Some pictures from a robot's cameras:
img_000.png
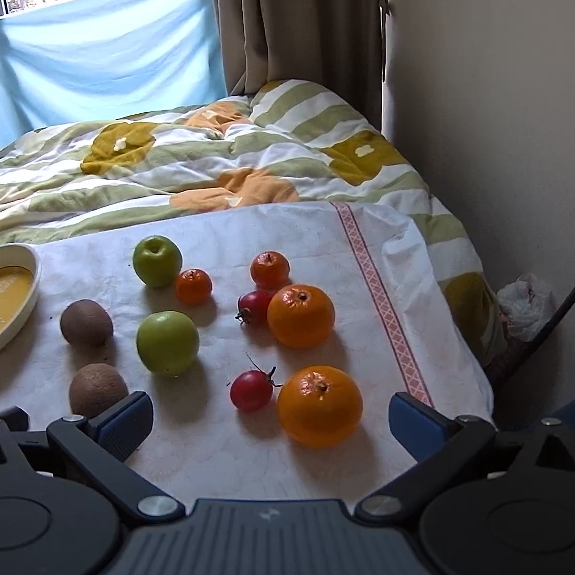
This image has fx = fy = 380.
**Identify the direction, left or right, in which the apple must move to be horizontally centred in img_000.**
Right.

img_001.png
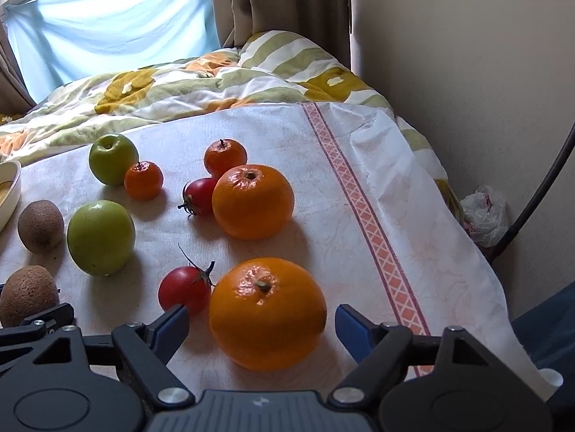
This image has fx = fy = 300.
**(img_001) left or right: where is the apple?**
Left.

